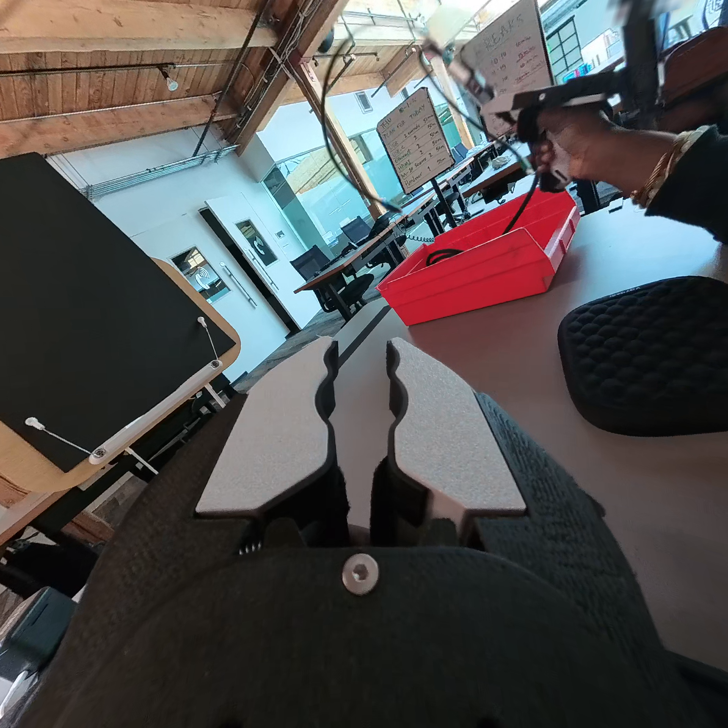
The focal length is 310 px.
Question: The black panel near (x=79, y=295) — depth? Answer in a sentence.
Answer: The black panel near (x=79, y=295) has a depth from the camera of 461 mm.

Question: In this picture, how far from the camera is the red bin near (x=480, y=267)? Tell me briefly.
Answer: The red bin near (x=480, y=267) sits 450 mm from the camera.

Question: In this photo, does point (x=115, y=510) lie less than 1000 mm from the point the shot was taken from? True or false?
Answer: False

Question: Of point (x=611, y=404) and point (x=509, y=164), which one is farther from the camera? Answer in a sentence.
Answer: Between point (x=509, y=164) and point (x=611, y=404), the one lying at greater depth is point (x=509, y=164).

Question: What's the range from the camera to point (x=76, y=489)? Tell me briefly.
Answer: In camera coordinates, point (x=76, y=489) has a depth of 1362 mm.

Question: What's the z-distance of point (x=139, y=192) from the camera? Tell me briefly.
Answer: The depth at point (x=139, y=192) is 4181 mm.

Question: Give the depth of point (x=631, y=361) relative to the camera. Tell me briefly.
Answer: Point (x=631, y=361) is at a depth of 236 mm.

